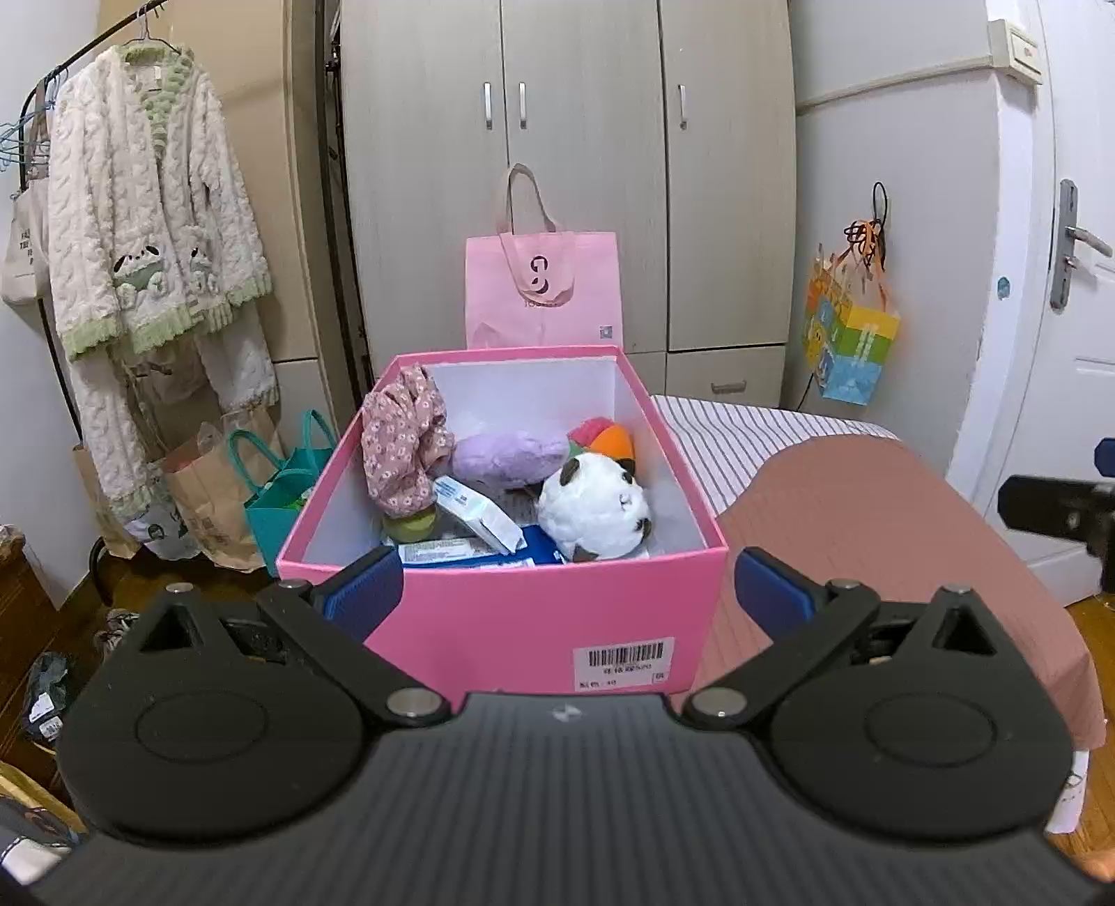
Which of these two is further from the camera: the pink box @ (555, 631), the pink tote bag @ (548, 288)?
I'd go with the pink tote bag.

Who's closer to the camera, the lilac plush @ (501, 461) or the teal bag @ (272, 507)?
The lilac plush, by the look of it.

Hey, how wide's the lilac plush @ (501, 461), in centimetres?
The lilac plush @ (501, 461): about 4 centimetres.

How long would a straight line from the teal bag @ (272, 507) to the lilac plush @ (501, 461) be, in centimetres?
Best guess: 79 centimetres.

